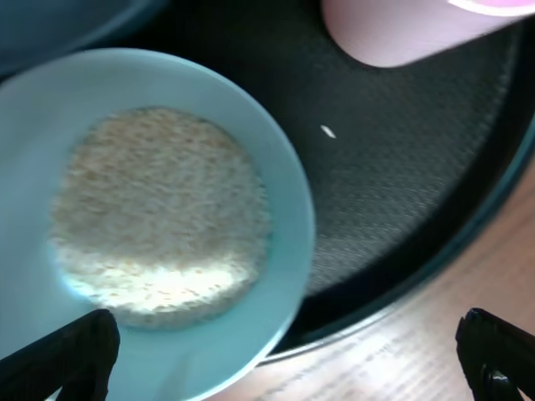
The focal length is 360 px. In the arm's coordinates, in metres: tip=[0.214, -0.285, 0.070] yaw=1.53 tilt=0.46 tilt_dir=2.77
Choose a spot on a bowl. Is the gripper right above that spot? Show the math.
Bowl: pixel (6, 300)
Going straight down, the gripper lands at: (268, 281)
Gap right in the picture: about -0.092 m
Gap up in the picture: about -0.003 m
Picture right, in the arm's axes = (cos(yaw), sin(yaw)) = (cos(1.53), sin(1.53)) = (0.041, 0.999)
Picture up, in the arm's axes = (-sin(yaw), cos(yaw)) = (-0.999, 0.041)
Move = gap right * picture right + gap up * picture up = -0.092 * (0.041, 0.999) + (-0.003) * (-0.999, 0.041) = (-0.001, -0.092) m
Target = tip + move = (0.214, -0.285) + (-0.001, -0.092) = (0.213, -0.377) m
Distance to move = sqrt((-0.001)^2 + (-0.092)^2) = 0.092 m
Lined up (within 0.02 m)? 0.092 >= 0.02, so no
